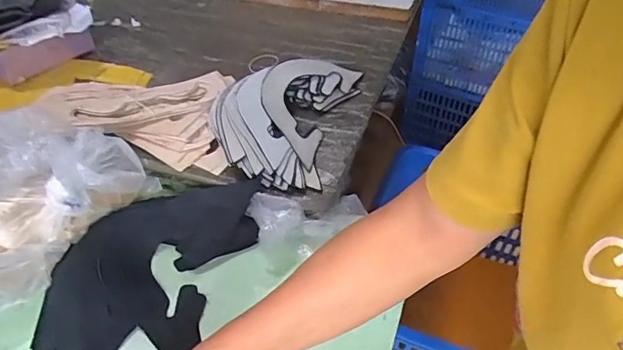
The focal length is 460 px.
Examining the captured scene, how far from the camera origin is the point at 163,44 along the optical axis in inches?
34.87

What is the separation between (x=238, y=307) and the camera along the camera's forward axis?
0.538 meters

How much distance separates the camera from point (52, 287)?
52.1cm

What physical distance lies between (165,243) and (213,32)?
1.672 ft

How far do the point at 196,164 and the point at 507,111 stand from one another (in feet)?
1.459

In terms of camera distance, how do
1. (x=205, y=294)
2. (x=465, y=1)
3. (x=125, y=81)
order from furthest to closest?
(x=465, y=1)
(x=125, y=81)
(x=205, y=294)

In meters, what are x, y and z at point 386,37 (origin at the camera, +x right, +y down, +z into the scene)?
(0.142, -0.263, 0.886)

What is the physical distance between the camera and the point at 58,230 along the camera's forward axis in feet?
1.787

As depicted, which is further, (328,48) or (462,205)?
(328,48)

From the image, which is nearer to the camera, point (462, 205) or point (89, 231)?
point (462, 205)

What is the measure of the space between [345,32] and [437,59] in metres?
0.731

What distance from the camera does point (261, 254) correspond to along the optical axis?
56.4 cm

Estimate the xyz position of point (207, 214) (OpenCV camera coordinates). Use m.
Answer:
(-0.132, 0.051, 0.589)

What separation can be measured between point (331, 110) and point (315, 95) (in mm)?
33

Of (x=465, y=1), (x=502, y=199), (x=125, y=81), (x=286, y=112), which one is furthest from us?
(x=465, y=1)

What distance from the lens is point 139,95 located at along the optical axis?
705 mm

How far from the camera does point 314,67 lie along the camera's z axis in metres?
0.750

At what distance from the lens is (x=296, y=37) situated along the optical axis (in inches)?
35.21

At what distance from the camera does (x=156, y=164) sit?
62.7cm

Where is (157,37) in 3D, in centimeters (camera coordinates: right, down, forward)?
(-29.9, -26.6, 89.8)

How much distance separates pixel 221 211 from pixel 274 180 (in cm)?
7.9

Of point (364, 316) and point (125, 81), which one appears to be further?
point (125, 81)

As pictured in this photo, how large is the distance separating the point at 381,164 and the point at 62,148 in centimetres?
126.1
